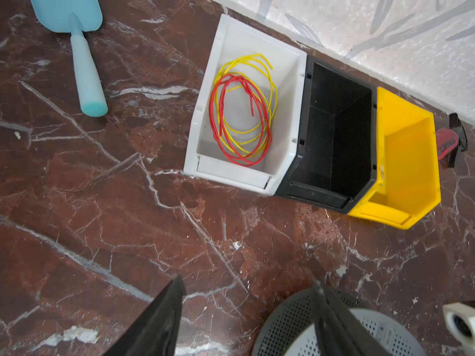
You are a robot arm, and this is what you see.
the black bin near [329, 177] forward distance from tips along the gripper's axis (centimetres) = 23.6
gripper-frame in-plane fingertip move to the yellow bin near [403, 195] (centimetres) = right: 26.9 and down: 9.1
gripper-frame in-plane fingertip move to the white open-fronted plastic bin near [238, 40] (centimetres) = left: 0.6 and up: 12.0
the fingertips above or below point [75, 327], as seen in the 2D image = above
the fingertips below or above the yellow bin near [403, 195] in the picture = below
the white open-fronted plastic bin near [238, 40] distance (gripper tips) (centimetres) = 27.0
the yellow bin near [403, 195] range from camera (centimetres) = 33.9
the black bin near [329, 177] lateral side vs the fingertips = right
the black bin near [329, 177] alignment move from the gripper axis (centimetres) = right: 14.3 and down: 6.2
